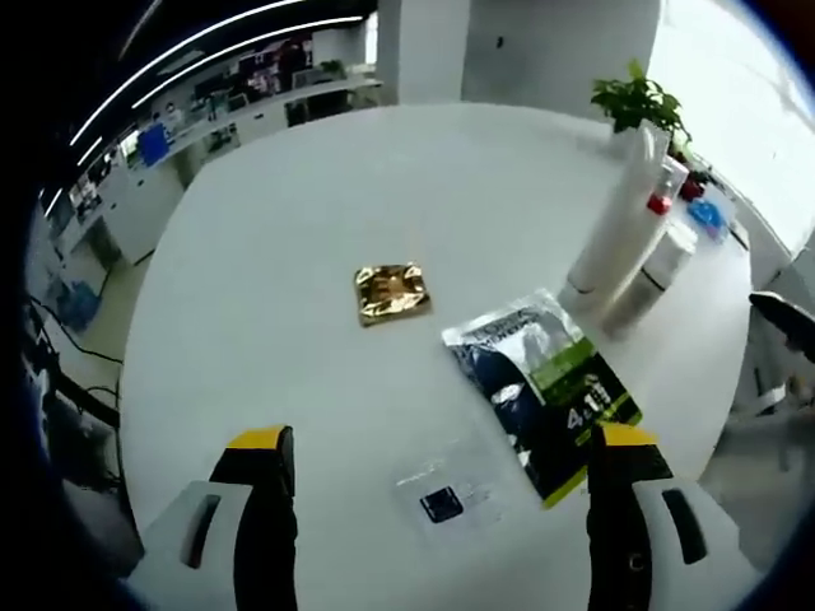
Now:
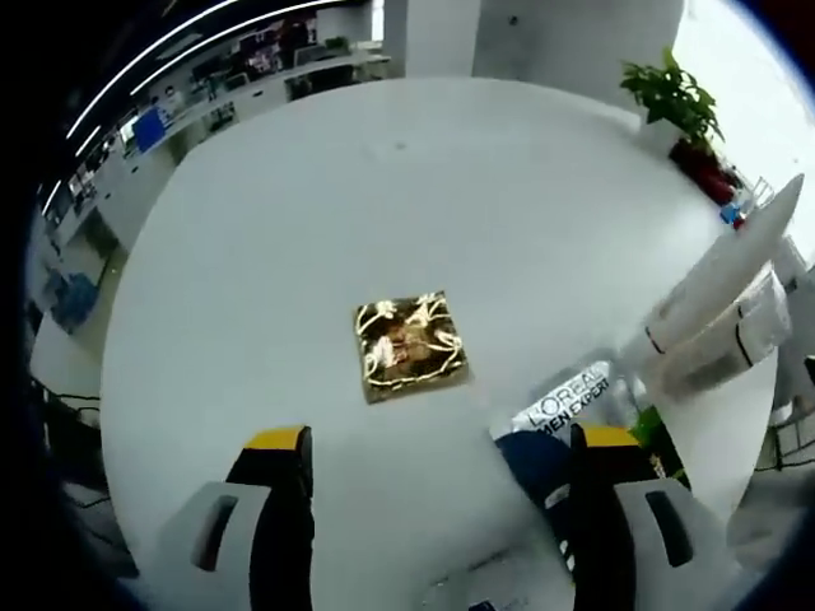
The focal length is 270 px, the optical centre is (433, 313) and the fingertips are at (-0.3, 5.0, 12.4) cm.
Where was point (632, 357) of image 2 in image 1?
[563, 299]
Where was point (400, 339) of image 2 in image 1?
[385, 289]
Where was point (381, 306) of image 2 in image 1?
[372, 269]
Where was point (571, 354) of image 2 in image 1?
[512, 298]
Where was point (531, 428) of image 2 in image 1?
[476, 342]
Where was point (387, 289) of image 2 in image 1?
[376, 258]
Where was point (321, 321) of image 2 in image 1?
[331, 279]
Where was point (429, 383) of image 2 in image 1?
[404, 314]
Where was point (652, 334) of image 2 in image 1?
[571, 279]
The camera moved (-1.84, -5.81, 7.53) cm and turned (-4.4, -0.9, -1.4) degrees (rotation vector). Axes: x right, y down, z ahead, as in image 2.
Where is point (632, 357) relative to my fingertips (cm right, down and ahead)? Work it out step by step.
In image 1: (563, 299)
Lens distortion: too large to triangulate
Depth ≈ 15.7 cm
Right of the camera ≈ 14.6 cm
Down from the camera ≈ 3.2 cm
Offset = (right, down, depth) − fingertips = (14.6, 3.2, 15.7) − (-0.3, 5.0, 12.4) = (14.9, -1.8, 3.3) cm
Would the fingertips close on that exact spot? no
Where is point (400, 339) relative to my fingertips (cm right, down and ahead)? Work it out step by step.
In image 1: (385, 289)
Lens distortion: small
Corrected for the turn = (385, 289) rotated by (4.4, 0.9, 1.4) degrees = (390, 267)
Parallax in y = 267 − 339 = -72 px
Pixels from centre = 267 − 313 = -46 px
Depth = (focal length × move down − pixels from centre × move ahead) / parallax = (270 × (-5.81) − (-46) × 7.53) / (-72) = (-1568.7 − (-346.38)) / (-72) = -1222.32 / (-72) = 17.0 cm
Right of the camera = (x − centre x) × depth / focal length = (400 − 433) × 17.0 / 270 = -2.1 cm
Down from the camera = (y − centre y) × depth / focal length = (339 − 313) × 17.0 / 270 = 1.6 cm
Offset = (right, down, depth) − fingertips = (-2.1, 1.6, 17.0) − (-0.3, 5.0, 12.4) = (-1.8, -3.4, 4.6) cm
Would the fingertips close on that exact spot? no
